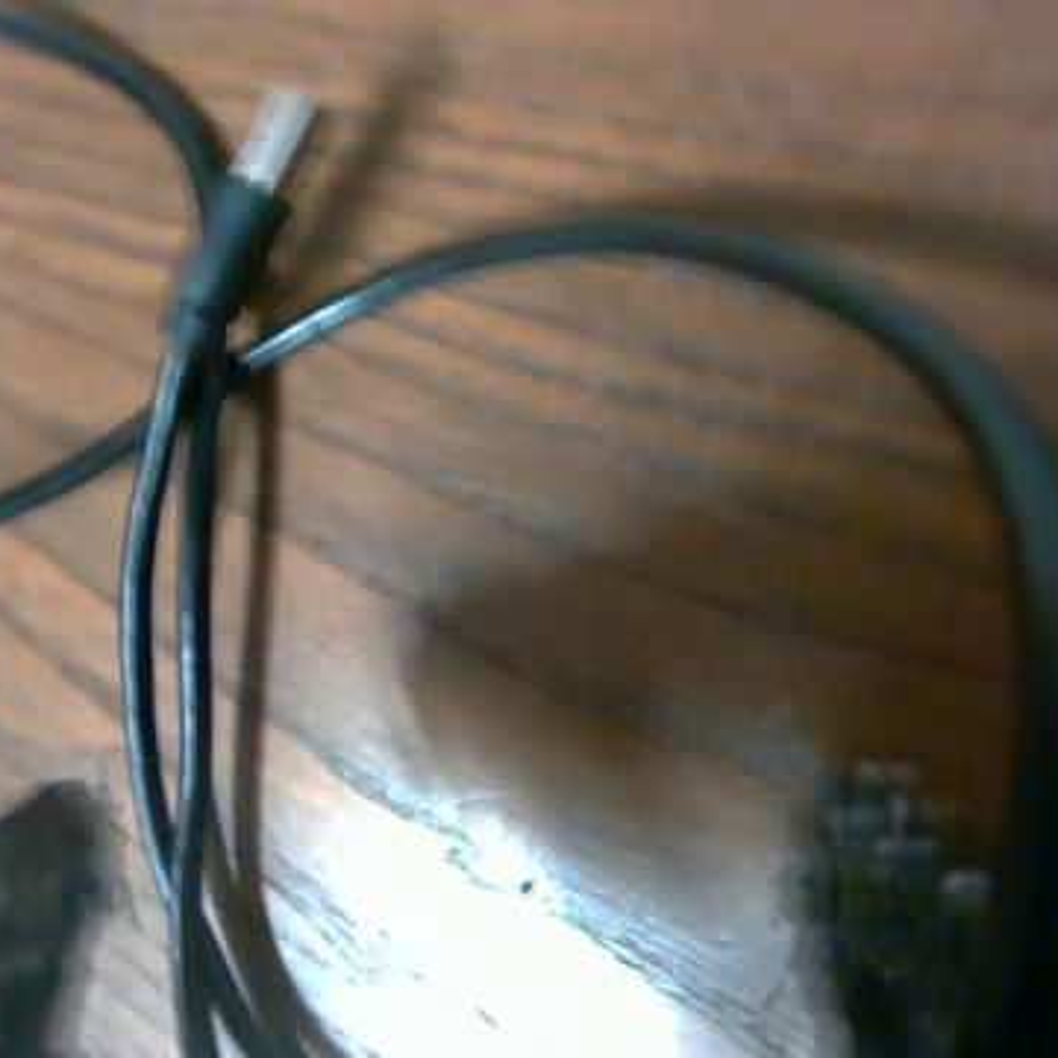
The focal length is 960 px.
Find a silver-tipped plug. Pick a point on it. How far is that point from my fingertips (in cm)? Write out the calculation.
Where the fingertips would meet: pixel (427, 875), depth ≈ 9.5 cm
Silver-tipped plug: pixel (271, 151), depth ≈ 13.5 cm
Ahead = object depth - fingertip depth = 13.5 - 9.5 = 4.0 cm
Right of the fingertips ≈ -2.2 cm
Down from the fingertips ≈ -8.8 cm
Total distance = √(ahead² + right² + down²) = √(4.0² + (-2.2)² + (-8.8)²) = 9.9 cm
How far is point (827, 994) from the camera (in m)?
0.083
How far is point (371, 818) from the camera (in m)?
0.127
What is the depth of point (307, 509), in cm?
13.3
